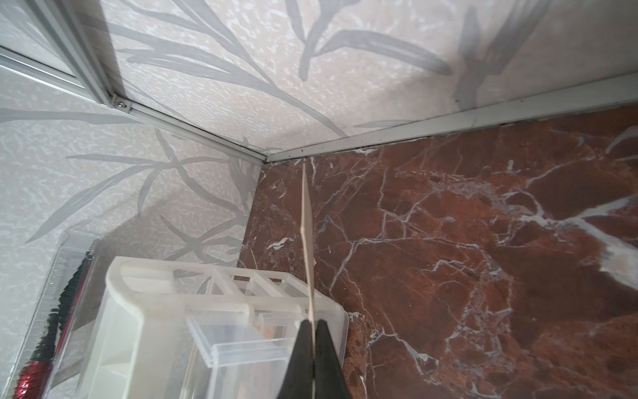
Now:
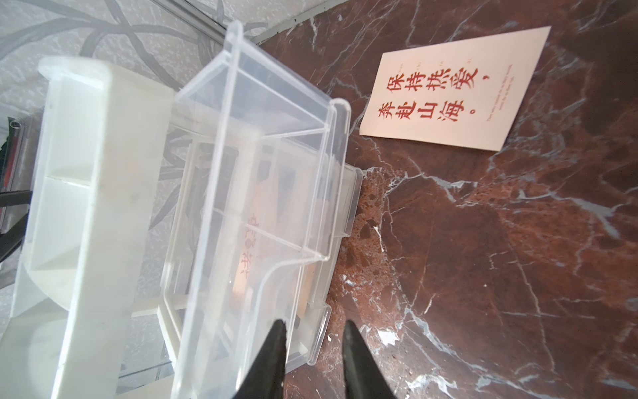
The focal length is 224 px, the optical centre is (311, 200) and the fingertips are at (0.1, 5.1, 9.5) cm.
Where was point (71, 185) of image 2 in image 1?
[113, 373]
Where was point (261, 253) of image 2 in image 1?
out of view
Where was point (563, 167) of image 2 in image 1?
[502, 371]
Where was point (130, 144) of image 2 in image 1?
[150, 361]
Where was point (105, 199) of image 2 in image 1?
out of view
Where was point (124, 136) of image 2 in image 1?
[146, 357]
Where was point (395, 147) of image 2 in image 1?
[373, 299]
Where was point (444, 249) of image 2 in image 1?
out of view
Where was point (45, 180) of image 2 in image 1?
[97, 369]
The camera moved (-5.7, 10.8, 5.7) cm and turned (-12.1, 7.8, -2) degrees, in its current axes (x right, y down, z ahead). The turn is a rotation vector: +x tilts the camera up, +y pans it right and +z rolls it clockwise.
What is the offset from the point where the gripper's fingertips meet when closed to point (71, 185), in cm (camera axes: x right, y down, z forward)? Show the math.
Same point in image 1: (113, 373)
Lens distortion: small, but non-square pixels can throw off triangulation
Depth by eye ≈ 15.2 cm
Right of the camera = (x - centre x) * depth / focal length = (71 - 311) * 15.2 / 224 = -16.3 cm
Down from the camera = (y - centre y) * depth / focal length = (185 - 200) * 15.2 / 224 = -1.0 cm
From the fingertips = (right, down, depth) - fingertips = (-16.3, -1.0, 15.2) - (0.1, 5.1, 9.5) = (-16.4, -6.1, 5.7) cm
Between the fingers? no
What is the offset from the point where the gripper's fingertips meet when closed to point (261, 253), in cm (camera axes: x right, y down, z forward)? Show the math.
Same point in image 1: out of view, so can't triangulate
Depth by eye ≈ 12.9 cm
Right of the camera ≈ -2.9 cm
Down from the camera ≈ 2.8 cm
From the fingertips = (right, down, depth) - fingertips = (-2.9, 2.8, 12.9) - (0.1, 5.1, 9.5) = (-3.0, -2.3, 3.4) cm
Between the fingers? no
